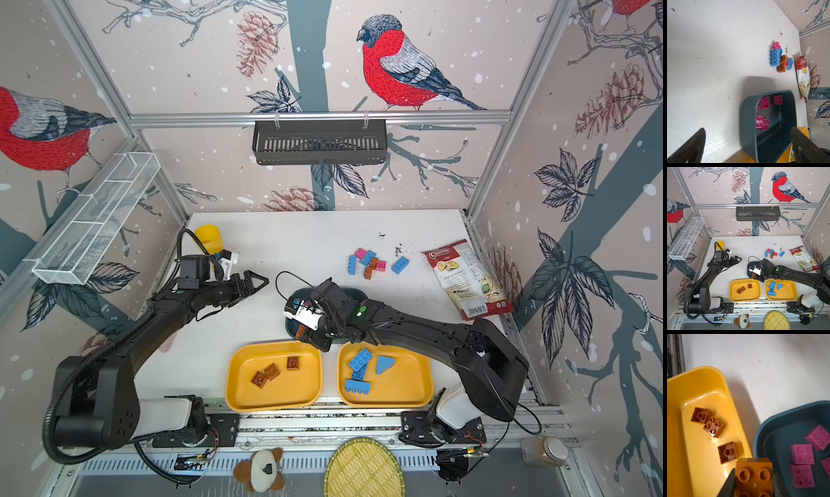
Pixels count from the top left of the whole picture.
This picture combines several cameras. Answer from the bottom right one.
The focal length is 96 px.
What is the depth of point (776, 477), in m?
0.077
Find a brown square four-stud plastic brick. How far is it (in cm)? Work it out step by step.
Location: (754, 474)
Edge pixels: (735, 481), (772, 481)
Size in pixels = 772 - 735 = 37 px
Real size: about 2.9 cm
Distance = focal length * real size / size in pixels = 96 * 2.9 / 37 = 7.5 cm
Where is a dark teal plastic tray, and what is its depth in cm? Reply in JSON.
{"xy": [765, 425], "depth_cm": 15.0}
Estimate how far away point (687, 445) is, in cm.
21.4
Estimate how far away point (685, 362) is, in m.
0.285
